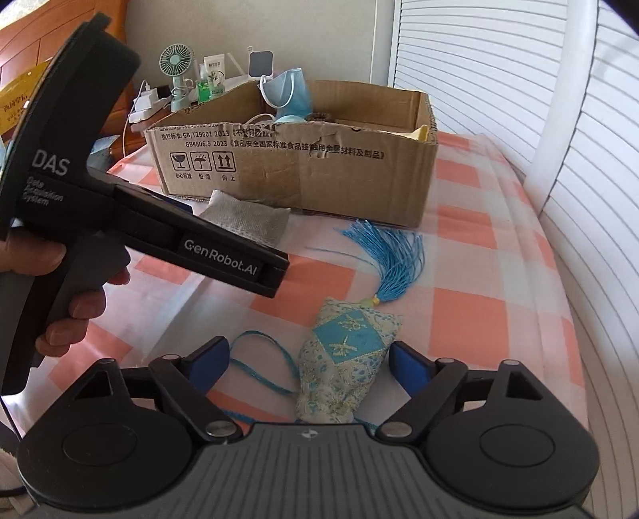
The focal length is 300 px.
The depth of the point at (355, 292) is 7.5 inches.
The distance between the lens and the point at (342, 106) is 15.0 inches.
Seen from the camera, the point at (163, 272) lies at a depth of 8.0 inches.
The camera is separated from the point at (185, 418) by 2.5 inches.
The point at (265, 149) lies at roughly 8.2 inches from the camera.
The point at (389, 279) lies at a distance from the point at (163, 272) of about 6.4 inches.
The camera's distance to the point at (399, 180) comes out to 7.7 inches.
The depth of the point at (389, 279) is 7.6 inches.
